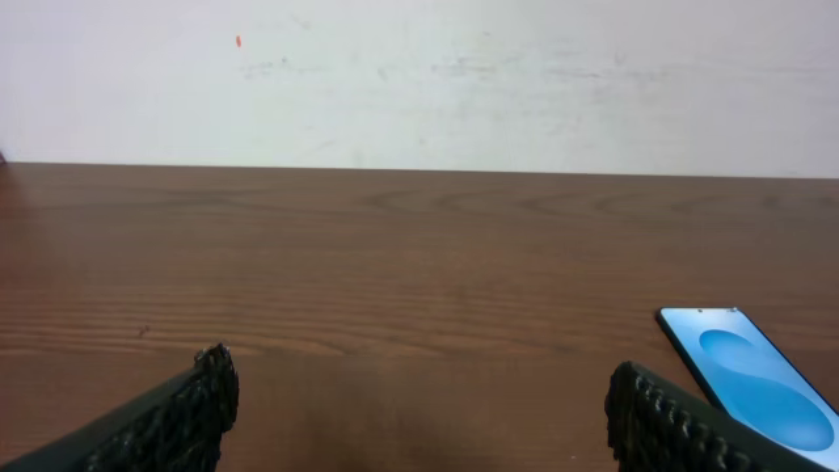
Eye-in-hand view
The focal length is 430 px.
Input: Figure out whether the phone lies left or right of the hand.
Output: Right
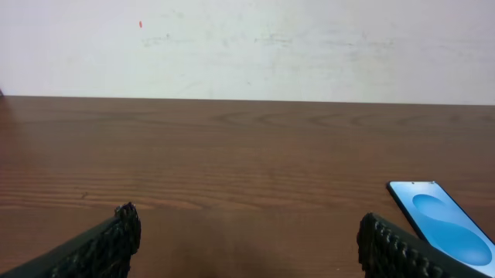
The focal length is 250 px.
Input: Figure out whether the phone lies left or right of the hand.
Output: Right
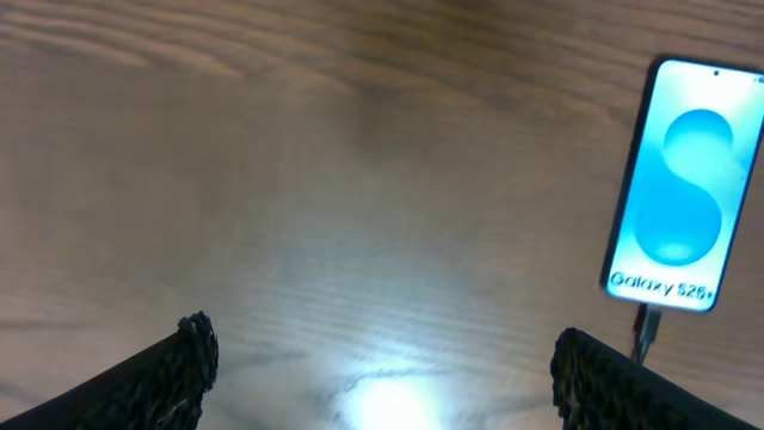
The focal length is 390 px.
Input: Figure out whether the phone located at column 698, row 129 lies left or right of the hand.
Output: Right
